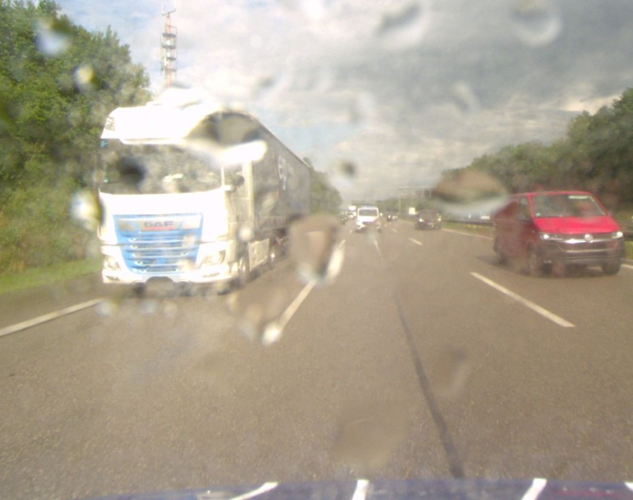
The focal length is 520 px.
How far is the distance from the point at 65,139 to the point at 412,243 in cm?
1813

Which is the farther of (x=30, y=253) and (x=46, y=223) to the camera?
(x=46, y=223)

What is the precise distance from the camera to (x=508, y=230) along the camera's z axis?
13.0 m

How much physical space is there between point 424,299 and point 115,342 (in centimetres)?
507

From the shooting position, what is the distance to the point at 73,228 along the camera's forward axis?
23740mm

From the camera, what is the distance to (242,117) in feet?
38.9

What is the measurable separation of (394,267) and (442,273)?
2.11 meters

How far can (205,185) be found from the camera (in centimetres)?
1006

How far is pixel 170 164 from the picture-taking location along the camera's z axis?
1031cm

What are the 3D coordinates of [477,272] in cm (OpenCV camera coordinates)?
(415, 54, 1291)

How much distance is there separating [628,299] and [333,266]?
894cm

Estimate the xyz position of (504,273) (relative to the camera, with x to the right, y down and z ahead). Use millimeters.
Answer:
(4626, 570, 12350)

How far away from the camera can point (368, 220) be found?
40750 mm

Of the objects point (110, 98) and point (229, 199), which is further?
point (110, 98)

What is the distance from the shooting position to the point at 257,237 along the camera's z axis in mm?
12794

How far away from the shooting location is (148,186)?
1131 cm

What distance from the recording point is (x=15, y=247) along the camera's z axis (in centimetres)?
1858

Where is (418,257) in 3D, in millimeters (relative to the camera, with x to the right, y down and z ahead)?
(3510, 223, 17330)

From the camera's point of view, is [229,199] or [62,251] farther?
[62,251]

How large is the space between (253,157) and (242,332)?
20.0 ft

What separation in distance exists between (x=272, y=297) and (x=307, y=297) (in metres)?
0.72

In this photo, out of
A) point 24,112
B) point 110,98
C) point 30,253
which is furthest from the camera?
point 110,98

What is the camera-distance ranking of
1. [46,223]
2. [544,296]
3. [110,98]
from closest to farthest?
[544,296] < [46,223] < [110,98]
